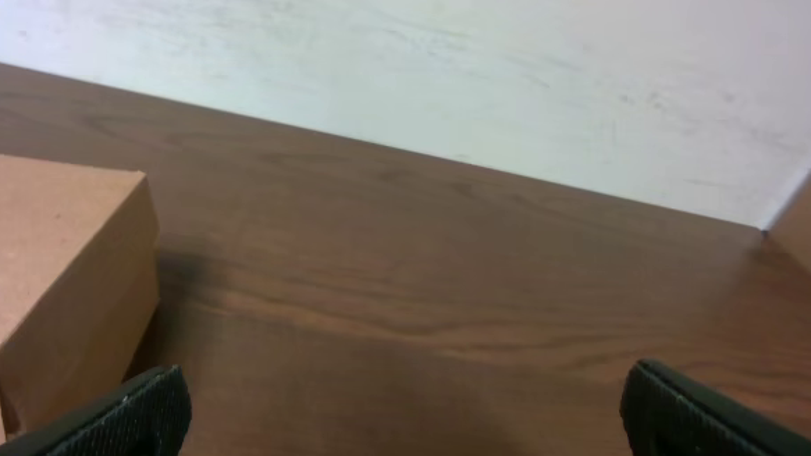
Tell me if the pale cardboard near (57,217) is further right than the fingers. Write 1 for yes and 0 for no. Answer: 0
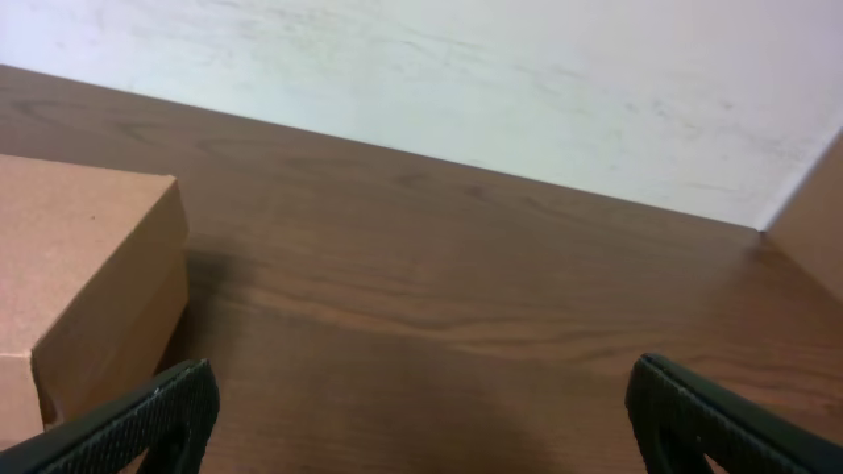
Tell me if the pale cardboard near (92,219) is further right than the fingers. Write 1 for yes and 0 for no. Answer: 0
